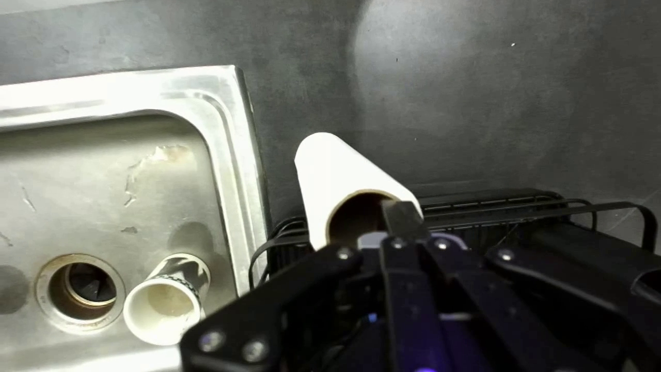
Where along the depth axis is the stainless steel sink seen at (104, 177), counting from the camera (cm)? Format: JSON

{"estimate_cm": 49.6}

